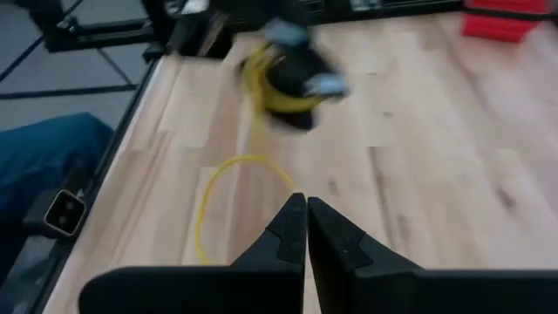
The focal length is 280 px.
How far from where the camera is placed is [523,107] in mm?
386

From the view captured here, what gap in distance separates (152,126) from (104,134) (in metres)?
0.28

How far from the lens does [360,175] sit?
349 millimetres

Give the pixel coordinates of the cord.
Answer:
(206,196)

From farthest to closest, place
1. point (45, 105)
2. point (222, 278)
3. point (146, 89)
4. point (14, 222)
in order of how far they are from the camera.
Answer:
point (45, 105), point (14, 222), point (146, 89), point (222, 278)

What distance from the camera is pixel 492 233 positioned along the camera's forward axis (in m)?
0.29

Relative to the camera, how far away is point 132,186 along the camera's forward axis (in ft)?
1.25

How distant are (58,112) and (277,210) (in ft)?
6.57

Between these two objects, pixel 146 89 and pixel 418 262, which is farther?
pixel 146 89

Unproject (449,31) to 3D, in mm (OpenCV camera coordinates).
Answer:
(309, -232, 511)

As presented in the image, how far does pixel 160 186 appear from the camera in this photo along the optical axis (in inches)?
14.74

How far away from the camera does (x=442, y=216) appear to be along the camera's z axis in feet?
1.01

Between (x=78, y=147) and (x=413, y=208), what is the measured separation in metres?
0.65

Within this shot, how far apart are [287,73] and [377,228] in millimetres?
209

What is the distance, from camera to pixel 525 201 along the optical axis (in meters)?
0.31

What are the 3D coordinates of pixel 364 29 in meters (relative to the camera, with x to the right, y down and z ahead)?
(0.165, -0.252, 0.547)

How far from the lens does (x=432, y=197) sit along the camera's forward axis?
32.2 cm

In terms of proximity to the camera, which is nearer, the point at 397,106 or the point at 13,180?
the point at 397,106
